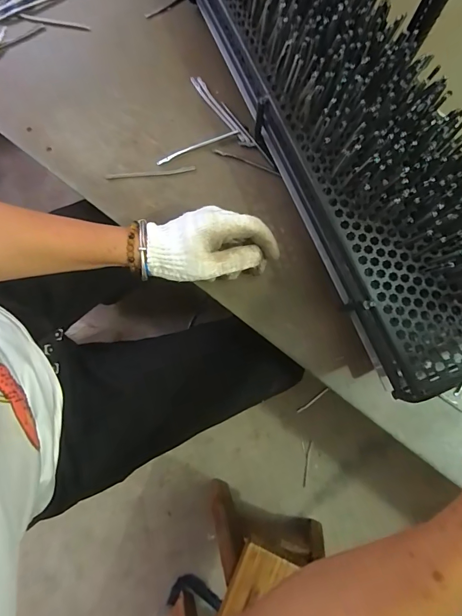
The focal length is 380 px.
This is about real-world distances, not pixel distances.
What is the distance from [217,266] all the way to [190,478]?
724mm

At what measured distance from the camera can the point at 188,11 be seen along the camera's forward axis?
45.2cm

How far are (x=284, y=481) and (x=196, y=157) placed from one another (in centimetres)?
80.3

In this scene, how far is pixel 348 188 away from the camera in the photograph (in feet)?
1.099

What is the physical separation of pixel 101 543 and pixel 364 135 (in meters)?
0.983

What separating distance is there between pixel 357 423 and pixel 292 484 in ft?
0.695

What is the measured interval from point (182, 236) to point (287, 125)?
0.150m

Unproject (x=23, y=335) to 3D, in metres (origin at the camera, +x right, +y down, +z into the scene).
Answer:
(-0.249, 0.028, 0.449)

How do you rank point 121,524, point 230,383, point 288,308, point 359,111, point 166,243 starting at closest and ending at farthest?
point 359,111 < point 166,243 < point 288,308 < point 230,383 < point 121,524

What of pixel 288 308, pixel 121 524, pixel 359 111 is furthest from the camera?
pixel 121 524

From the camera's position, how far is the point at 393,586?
257 millimetres

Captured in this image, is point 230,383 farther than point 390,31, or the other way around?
point 230,383

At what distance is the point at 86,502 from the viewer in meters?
0.923

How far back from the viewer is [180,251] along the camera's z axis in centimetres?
35.8

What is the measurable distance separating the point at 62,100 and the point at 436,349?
1.641 ft

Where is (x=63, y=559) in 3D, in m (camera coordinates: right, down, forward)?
(-0.378, 0.554, 0.906)

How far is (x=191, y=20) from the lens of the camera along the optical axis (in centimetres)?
45.3

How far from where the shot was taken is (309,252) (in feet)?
1.341

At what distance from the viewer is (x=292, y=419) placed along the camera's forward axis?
95.5 centimetres

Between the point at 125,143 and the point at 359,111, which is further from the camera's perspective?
the point at 125,143

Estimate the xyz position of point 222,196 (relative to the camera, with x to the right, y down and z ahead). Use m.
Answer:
(-0.011, -0.133, 0.425)

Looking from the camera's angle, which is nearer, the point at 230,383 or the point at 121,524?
the point at 230,383

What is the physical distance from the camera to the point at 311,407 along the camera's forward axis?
0.954 meters
